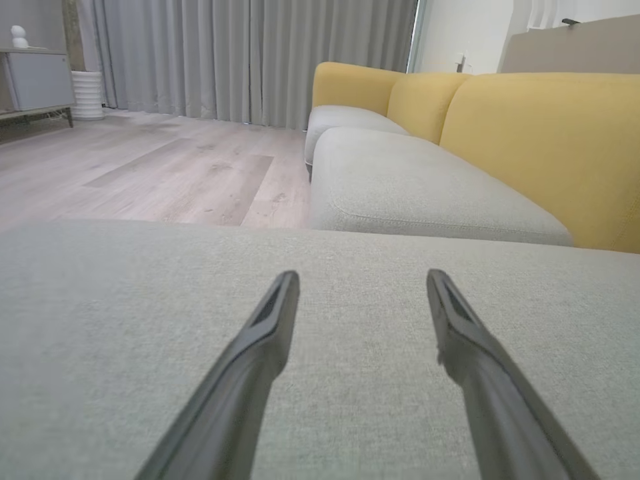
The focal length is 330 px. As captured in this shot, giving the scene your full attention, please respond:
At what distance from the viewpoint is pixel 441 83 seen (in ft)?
5.34

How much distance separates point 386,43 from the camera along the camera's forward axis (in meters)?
3.23

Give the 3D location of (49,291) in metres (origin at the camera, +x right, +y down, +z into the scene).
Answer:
(-0.215, 0.041, 0.278)

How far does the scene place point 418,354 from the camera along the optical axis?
22.3 cm

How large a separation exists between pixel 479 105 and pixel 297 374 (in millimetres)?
1335

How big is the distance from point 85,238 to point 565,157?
94.8 cm

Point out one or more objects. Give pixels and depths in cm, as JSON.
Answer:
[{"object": "yellow backrest", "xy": [600, 154], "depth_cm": 63.7}, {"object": "white ribbed pot", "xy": [88, 93], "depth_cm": 270.1}]

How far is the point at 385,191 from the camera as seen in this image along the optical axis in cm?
66.3

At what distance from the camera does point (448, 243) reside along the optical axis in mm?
426

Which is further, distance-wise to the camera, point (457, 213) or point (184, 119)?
point (184, 119)

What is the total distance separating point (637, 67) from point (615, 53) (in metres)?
0.12

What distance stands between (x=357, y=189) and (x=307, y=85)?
3.08m

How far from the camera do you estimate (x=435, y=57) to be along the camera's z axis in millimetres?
2520

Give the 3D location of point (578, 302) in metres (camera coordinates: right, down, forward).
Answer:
(0.258, 0.062, 0.292)

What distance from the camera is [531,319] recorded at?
0.26 meters

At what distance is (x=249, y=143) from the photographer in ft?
8.72

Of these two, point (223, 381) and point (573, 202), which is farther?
point (573, 202)

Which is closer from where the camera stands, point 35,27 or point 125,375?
point 125,375
